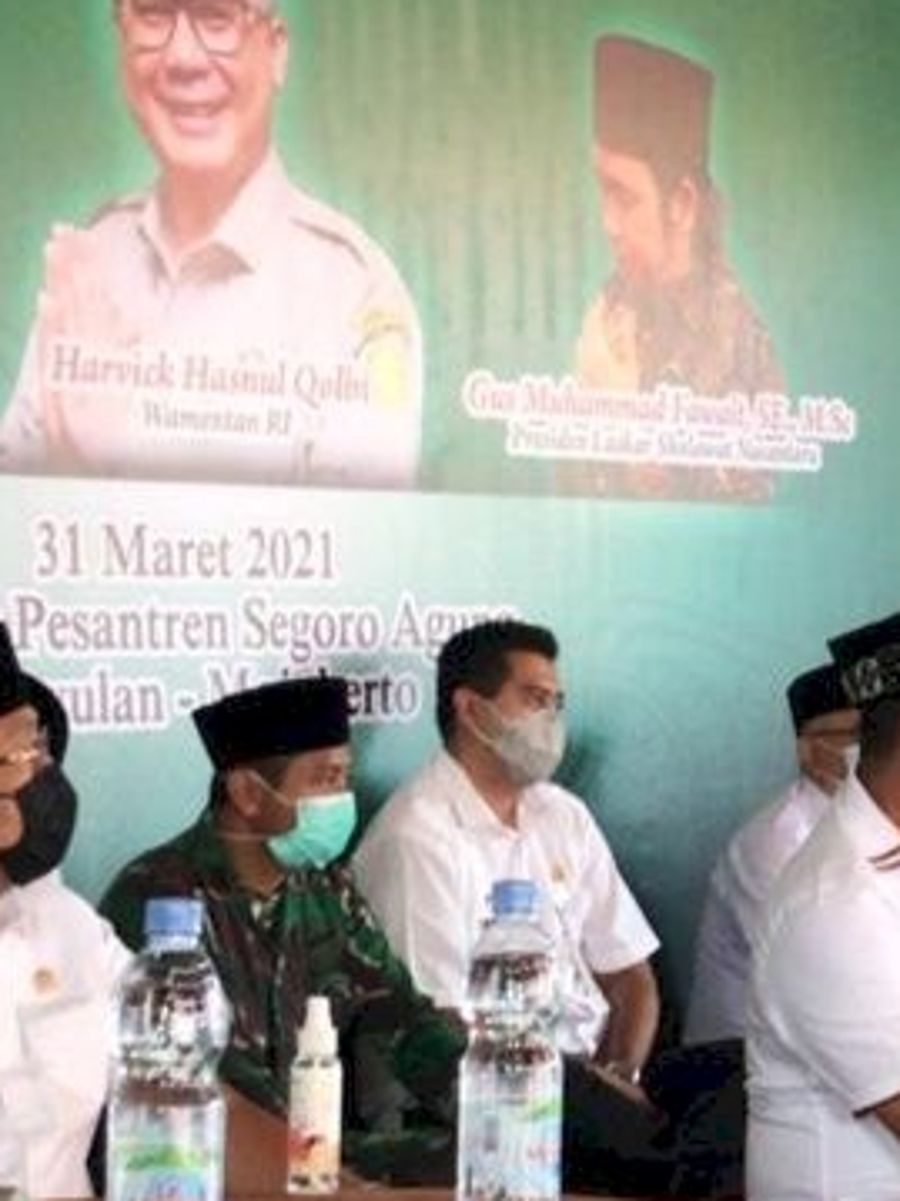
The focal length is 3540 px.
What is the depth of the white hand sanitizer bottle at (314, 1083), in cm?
427.3
